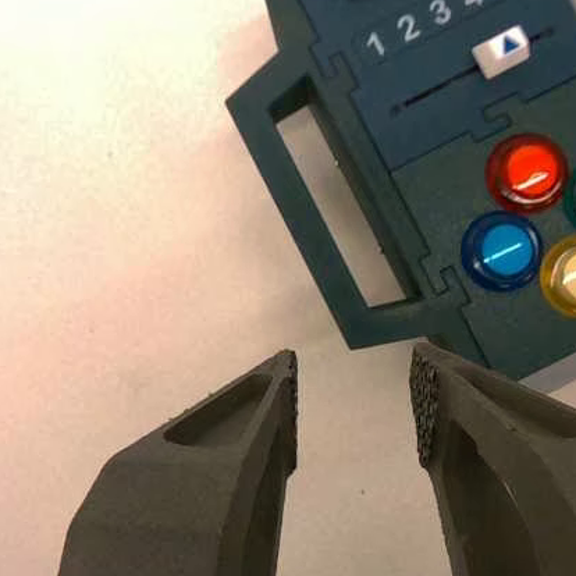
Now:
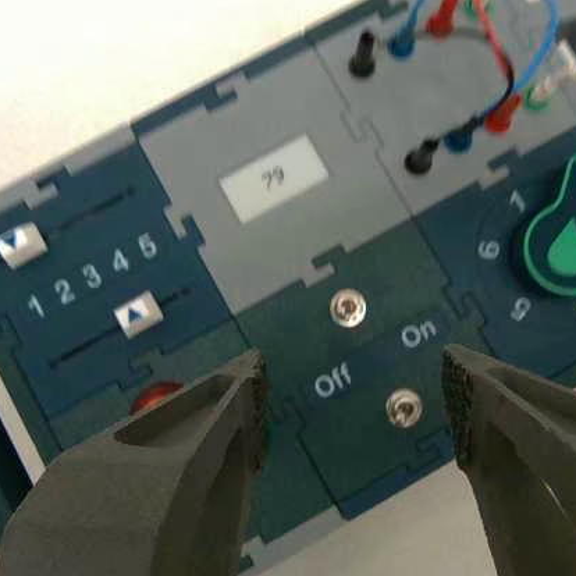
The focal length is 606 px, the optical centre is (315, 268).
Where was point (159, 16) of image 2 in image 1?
out of view
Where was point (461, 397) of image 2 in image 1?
on the gripper
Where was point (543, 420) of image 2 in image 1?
on the gripper
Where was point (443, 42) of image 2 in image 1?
out of view
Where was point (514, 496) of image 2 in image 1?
on the gripper
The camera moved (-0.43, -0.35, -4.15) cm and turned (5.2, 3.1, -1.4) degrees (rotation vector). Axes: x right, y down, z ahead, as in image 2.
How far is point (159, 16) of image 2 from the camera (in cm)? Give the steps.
In image 1: out of view, so can't triangulate
Estimated depth ~ 40.2 cm
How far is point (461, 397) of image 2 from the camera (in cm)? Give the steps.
In image 1: it moves with the camera, so can't triangulate
Estimated depth ~ 12.6 cm
